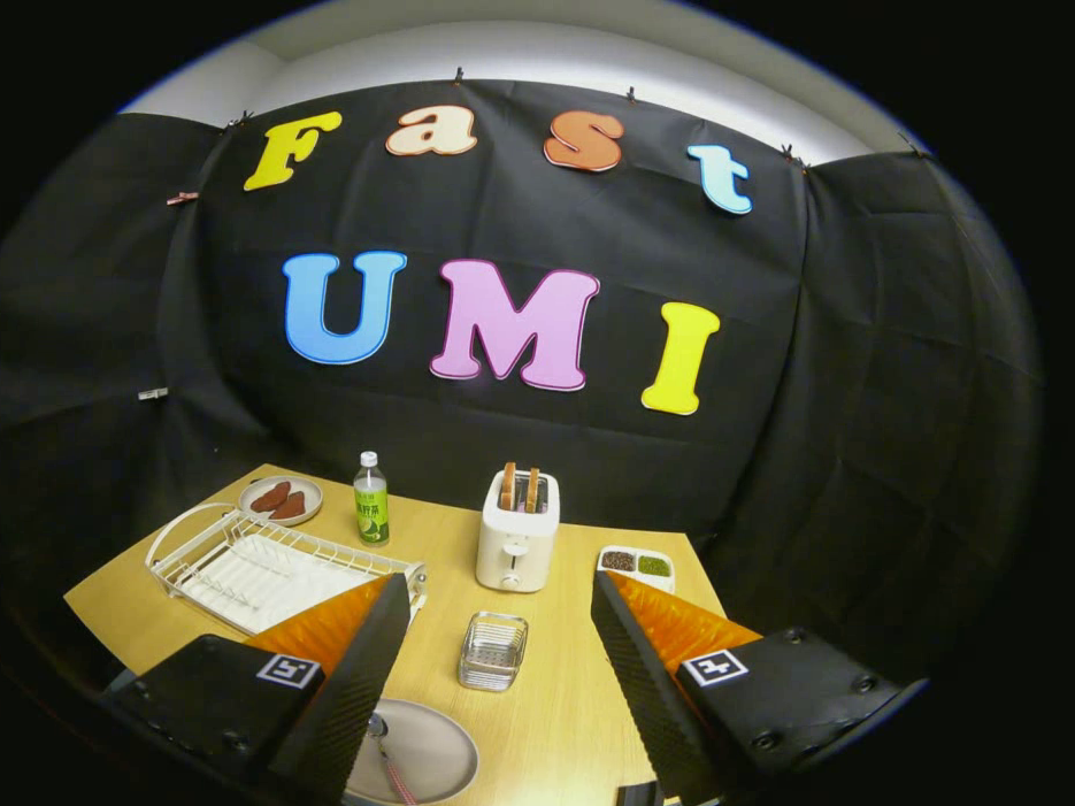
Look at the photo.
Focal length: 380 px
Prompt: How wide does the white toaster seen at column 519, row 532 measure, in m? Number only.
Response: 0.110

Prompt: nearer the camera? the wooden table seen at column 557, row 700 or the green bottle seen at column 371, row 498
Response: wooden table

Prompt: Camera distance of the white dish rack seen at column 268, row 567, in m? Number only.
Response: 0.509

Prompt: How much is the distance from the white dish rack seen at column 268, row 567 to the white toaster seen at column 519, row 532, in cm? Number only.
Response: 43.9

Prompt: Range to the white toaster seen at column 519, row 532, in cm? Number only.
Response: 52.1

